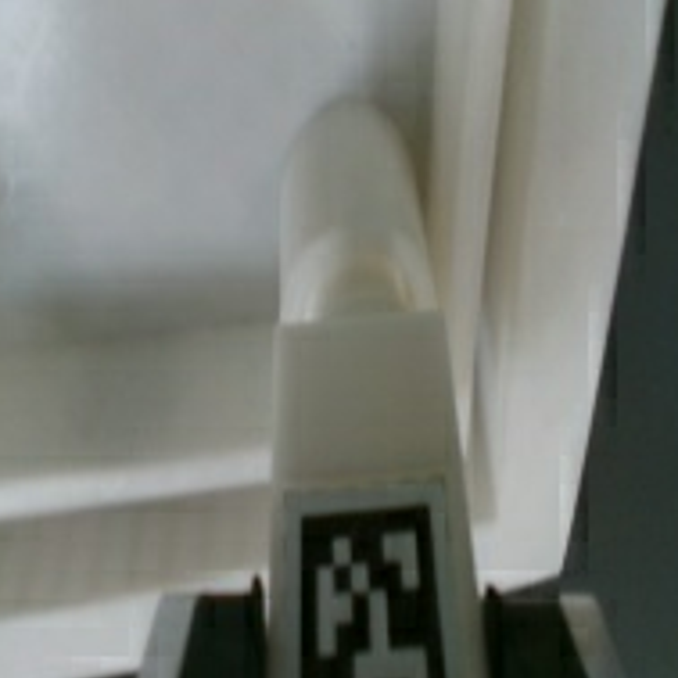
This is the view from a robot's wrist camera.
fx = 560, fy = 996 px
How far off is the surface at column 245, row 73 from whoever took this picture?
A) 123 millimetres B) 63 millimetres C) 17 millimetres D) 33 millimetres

A

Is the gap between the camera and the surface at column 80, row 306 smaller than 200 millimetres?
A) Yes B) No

A

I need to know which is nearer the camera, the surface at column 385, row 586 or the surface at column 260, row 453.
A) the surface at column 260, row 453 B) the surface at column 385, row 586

B

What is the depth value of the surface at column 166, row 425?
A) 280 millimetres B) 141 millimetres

B

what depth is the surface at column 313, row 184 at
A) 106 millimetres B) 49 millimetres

A

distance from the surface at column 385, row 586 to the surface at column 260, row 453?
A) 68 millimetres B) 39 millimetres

A

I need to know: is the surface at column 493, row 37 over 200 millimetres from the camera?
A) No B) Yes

A

